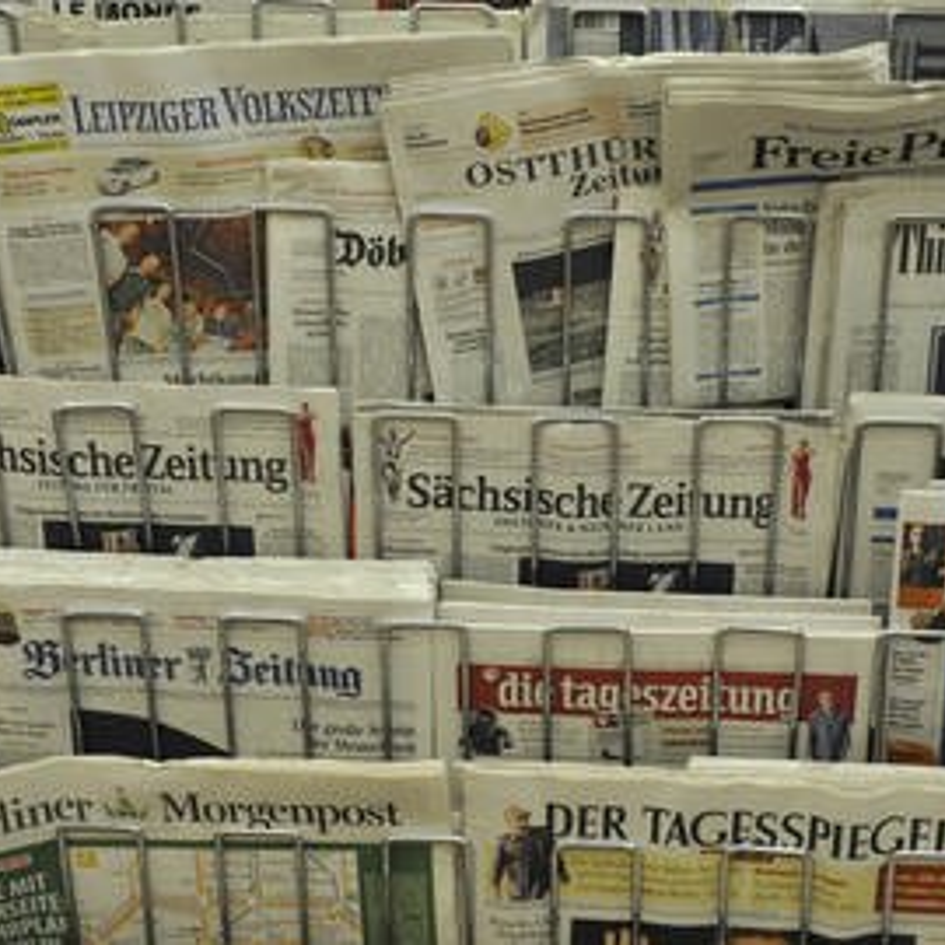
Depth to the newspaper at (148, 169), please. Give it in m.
1.77 meters
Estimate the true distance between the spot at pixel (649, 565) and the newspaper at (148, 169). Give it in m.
0.43 meters
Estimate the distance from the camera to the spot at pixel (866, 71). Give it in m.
1.69 meters
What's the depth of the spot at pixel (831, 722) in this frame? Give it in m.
1.75 meters
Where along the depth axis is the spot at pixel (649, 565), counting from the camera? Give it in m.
1.79 meters
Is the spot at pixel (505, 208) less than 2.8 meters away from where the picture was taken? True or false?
true
